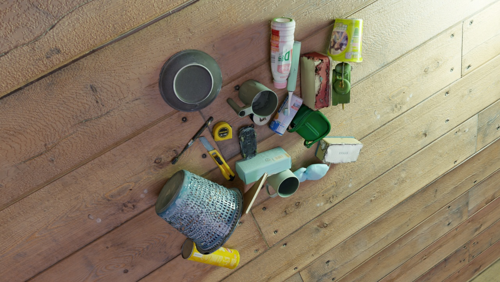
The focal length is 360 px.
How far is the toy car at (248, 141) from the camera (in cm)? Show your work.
Edges: (246, 126), (251, 158)
Real span ≈ 10.5 cm
Span in the image = √((251 - 246)² + (158 - 126)²) = 32 px
Depth = focal length · real span / span in the image = 360 · 10.5 / 32 = 118.1 cm
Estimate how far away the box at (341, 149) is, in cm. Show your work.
Edges: (316, 149), (361, 149)
Real span ≈ 16.5 cm
Span in the image = 361 - 316 = 45 px
Depth = focal length · real span / span in the image = 360 · 16.5 / 45 = 132.0 cm
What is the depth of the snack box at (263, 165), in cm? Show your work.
Edges: (237, 174), (289, 155)
Real span ≈ 18.3 cm
Span in the image = √((289 - 237)² + (174 - 155)²) = 55 px
Depth = focal length · real span / span in the image = 360 · 18.3 / 55 = 119.8 cm
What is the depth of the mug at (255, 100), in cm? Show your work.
Edges: (226, 99), (278, 99)
Real span ≈ 14.9 cm
Span in the image = 278 - 226 = 52 px
Depth = focal length · real span / span in the image = 360 · 14.9 / 52 = 103.2 cm
